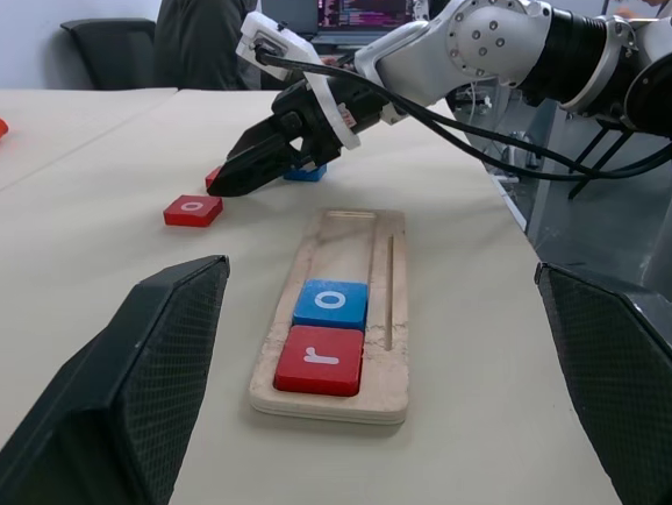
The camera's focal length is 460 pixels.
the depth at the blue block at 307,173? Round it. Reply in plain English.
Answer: The distance from the camera to the blue block at 307,173 is 35 cm.
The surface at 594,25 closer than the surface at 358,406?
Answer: no
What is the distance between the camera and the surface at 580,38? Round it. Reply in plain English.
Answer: From where the picture was taken, the surface at 580,38 is about 27 cm away.
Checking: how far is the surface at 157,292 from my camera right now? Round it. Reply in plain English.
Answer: The surface at 157,292 appears at a camera distance of 8 cm.
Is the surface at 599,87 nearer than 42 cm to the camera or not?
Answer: yes
